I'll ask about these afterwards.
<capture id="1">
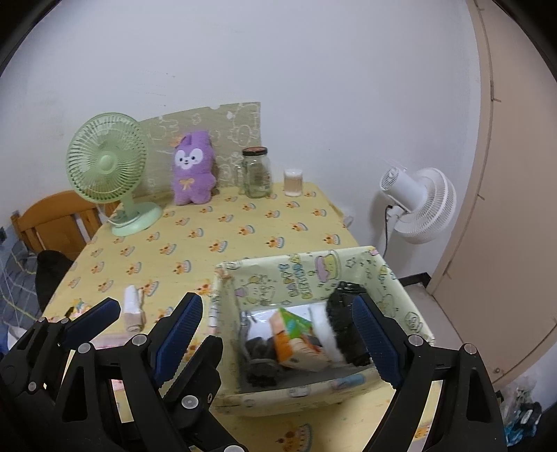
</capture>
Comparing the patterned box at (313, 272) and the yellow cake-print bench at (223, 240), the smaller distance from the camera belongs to the patterned box.
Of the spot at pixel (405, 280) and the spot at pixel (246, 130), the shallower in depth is the spot at pixel (246, 130).
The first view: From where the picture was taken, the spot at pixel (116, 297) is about 30.2 centimetres away.
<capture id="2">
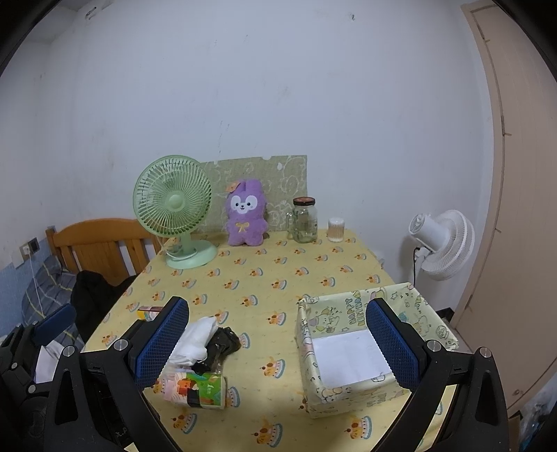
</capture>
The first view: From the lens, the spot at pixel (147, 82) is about 44.2 centimetres away.
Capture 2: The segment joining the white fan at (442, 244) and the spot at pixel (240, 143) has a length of 81.4 centimetres.
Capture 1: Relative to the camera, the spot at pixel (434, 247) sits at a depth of 101.1 centimetres.
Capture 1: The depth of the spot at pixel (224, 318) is 19.6 centimetres.
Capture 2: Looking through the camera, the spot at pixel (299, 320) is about 28.4 centimetres away.
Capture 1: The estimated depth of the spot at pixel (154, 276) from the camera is 35.0 centimetres.
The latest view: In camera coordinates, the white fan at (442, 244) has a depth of 61.9 centimetres.
